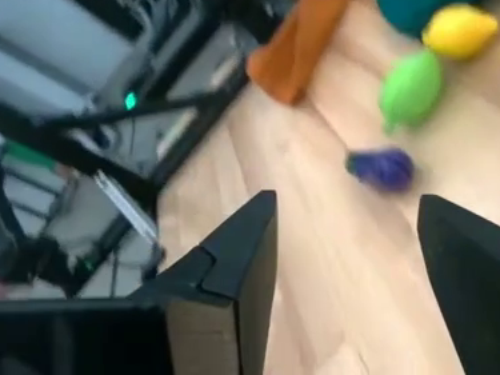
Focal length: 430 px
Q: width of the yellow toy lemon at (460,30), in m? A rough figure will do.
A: 0.05 metres
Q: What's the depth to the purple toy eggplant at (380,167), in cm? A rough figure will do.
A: 35 centimetres
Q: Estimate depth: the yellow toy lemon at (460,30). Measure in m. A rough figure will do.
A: 0.36 metres
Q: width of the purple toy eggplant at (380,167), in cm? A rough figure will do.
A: 3 centimetres
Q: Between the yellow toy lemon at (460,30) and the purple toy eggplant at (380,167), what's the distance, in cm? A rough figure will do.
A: 13 centimetres
